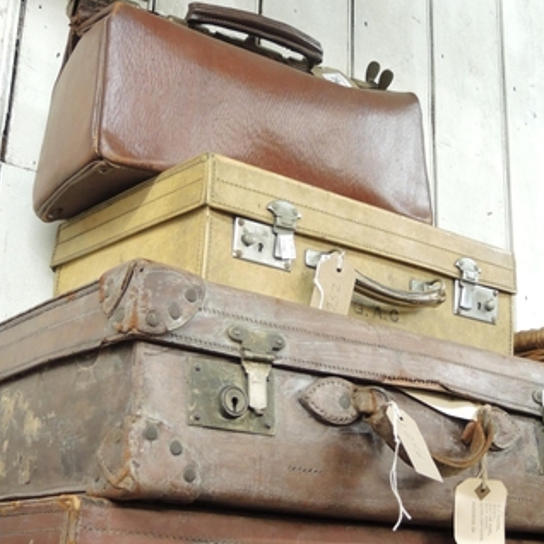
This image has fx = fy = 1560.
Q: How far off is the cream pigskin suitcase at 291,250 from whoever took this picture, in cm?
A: Approx. 153.5 centimetres.
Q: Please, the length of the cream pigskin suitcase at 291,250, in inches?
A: Approx. 18.2 inches.
